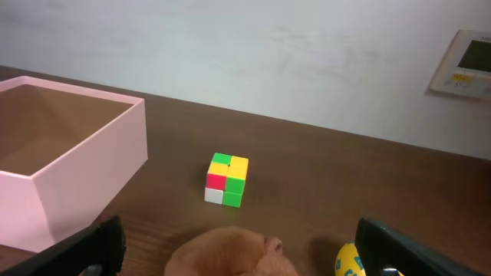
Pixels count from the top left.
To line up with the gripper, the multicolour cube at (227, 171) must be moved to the right in this image.
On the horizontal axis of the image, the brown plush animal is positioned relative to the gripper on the left.
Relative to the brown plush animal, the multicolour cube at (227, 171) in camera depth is farther.
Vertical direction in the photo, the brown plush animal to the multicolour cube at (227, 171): up.
